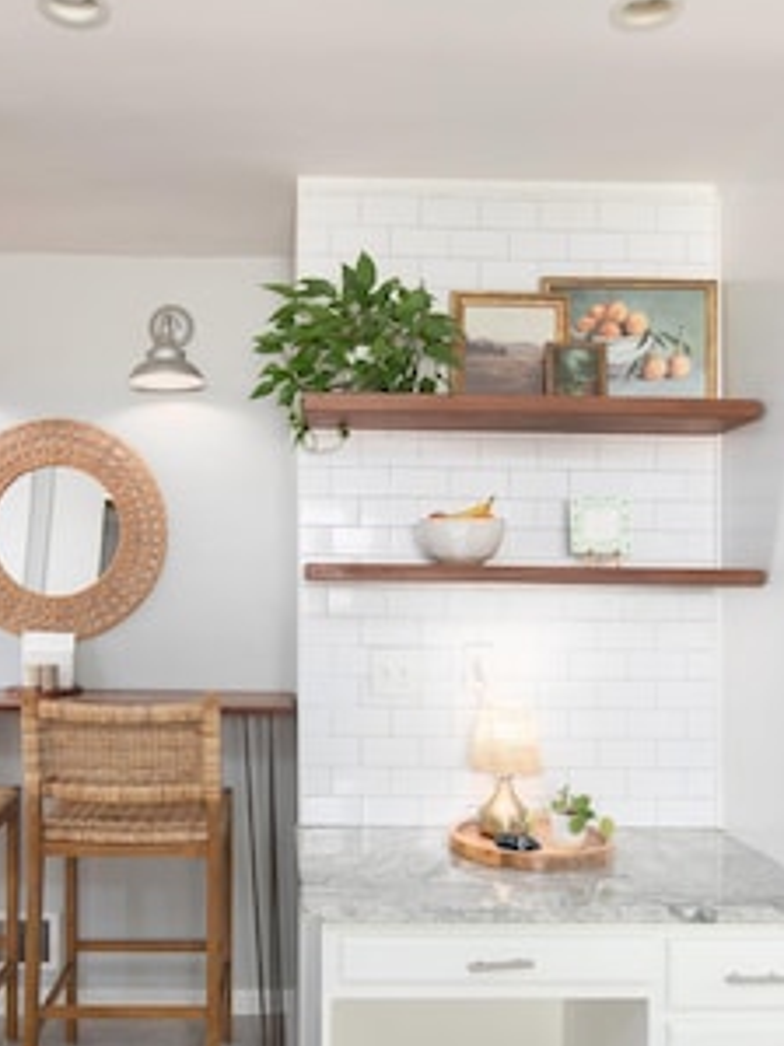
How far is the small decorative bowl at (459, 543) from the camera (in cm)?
258.8
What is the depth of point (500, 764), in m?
2.551
